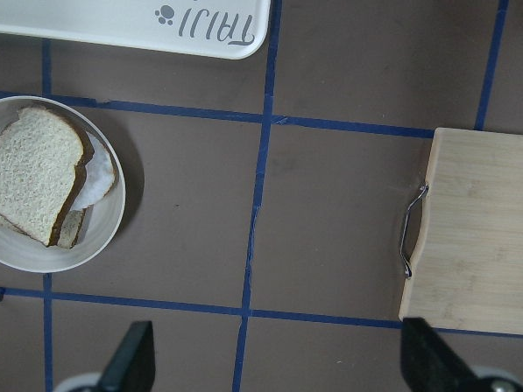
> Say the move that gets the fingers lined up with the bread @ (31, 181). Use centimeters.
Left 23.6cm, then up 2.9cm
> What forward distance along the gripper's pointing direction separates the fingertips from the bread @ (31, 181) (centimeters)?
27.0cm
